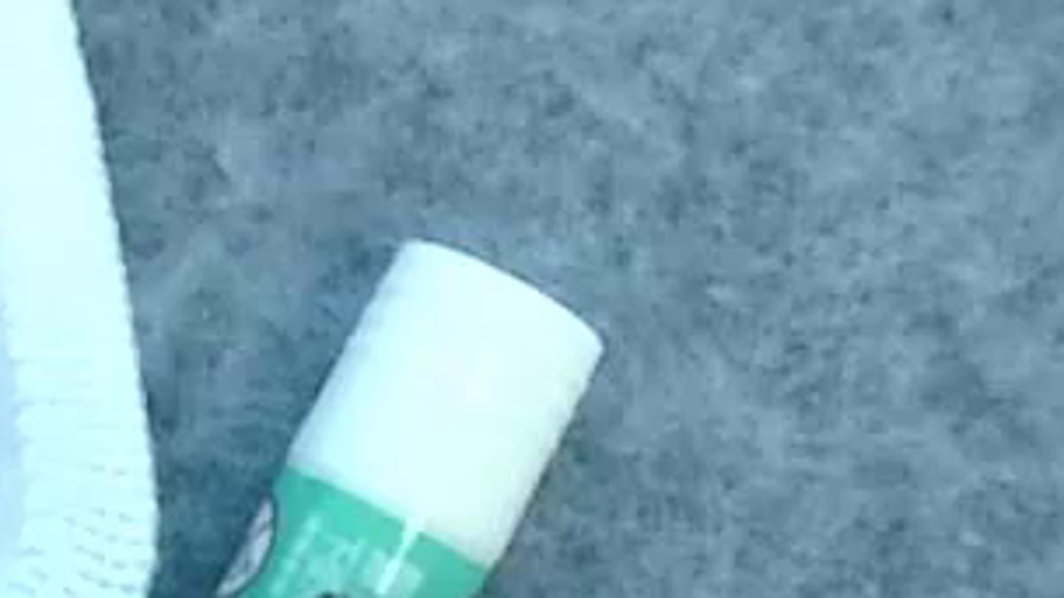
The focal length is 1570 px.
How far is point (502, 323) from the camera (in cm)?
13.0
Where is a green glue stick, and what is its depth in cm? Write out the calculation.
Position in the image: (421, 428)
Opposite edges: (298, 440), (503, 547)
Size in the image = √((503 - 298)² + (547 - 440)²) = 231 px
Real size ≈ 1.9 cm
Depth = focal length × real size / size in the image = 1570 × 1.9 / 231 = 12.9 cm
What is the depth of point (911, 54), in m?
0.15
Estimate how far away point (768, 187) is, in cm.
14.6
